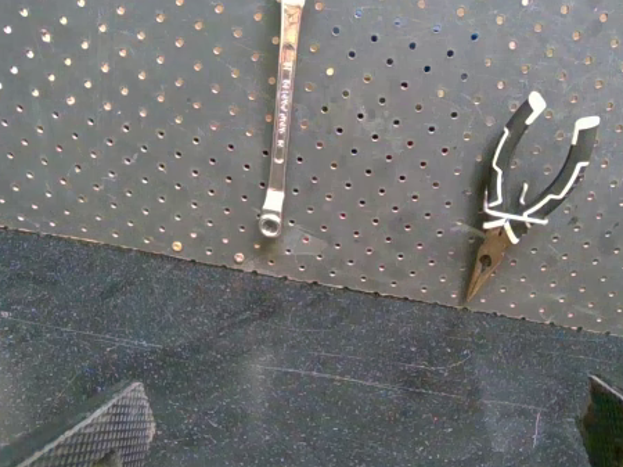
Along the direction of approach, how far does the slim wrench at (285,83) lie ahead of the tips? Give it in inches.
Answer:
9.1 inches
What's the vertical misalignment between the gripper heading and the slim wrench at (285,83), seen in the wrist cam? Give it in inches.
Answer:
up 1.4 inches
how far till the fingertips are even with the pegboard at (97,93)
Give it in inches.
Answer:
9.8 inches
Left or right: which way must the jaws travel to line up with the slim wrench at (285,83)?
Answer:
left
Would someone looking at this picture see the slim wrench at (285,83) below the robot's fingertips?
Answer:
no
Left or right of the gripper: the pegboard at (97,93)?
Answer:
left
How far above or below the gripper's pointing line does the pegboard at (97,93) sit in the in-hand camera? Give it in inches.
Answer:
up 1.1 inches
